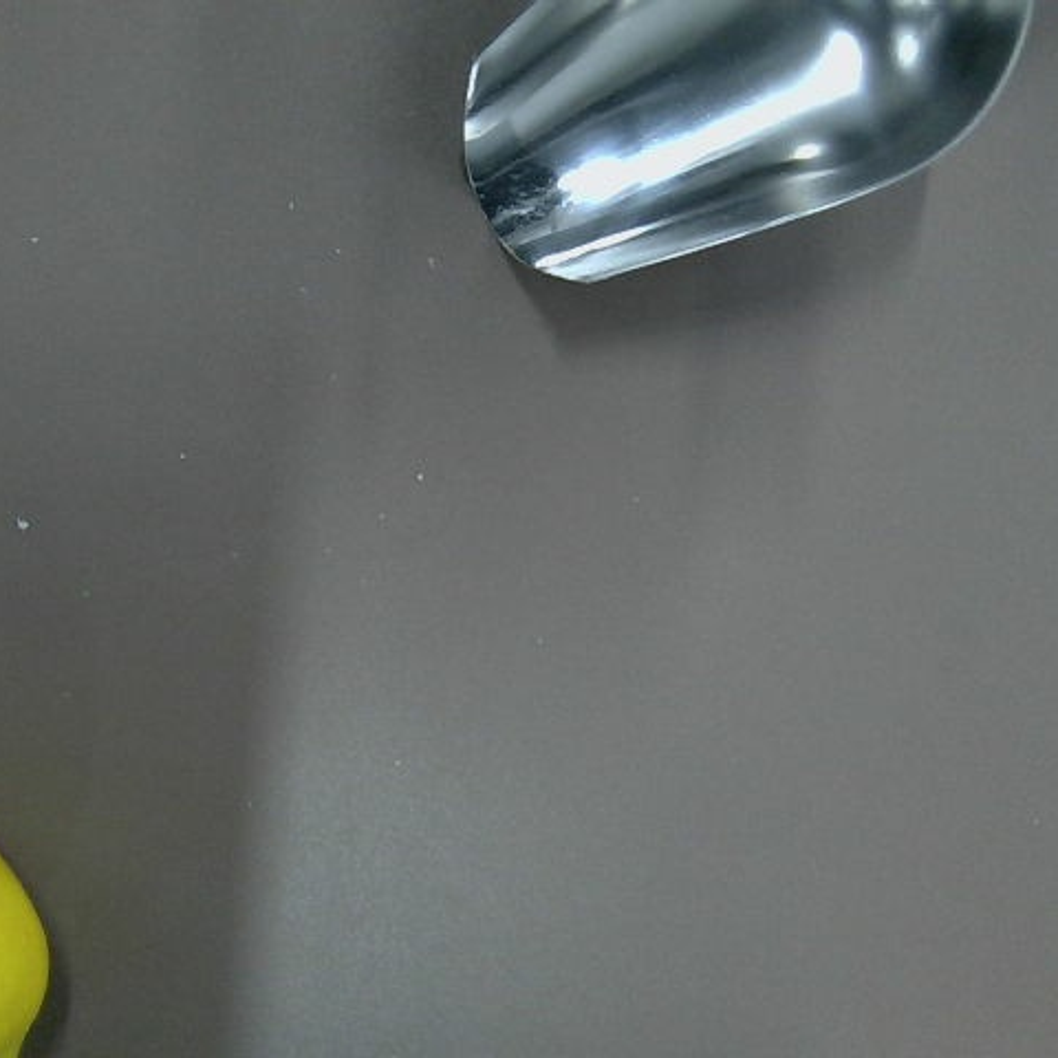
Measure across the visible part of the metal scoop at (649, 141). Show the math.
Real size ≈ 13.2 cm
Opposite edges: (463, 141), (957, 141)
Size in pixels = 957 − 463 = 494 px
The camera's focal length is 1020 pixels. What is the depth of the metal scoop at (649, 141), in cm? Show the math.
Distance = focal length × real size ÷ size in pixels = 1020 × 13.2 ÷ 494 = 27.3 cm
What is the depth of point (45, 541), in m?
0.31
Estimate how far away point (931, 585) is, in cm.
31.6
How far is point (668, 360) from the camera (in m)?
0.31
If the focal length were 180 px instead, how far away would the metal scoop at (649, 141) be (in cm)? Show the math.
Distance = focal length × real size ÷ size in pixels = 180 × 13.2 ÷ 494 = 4.8 cm
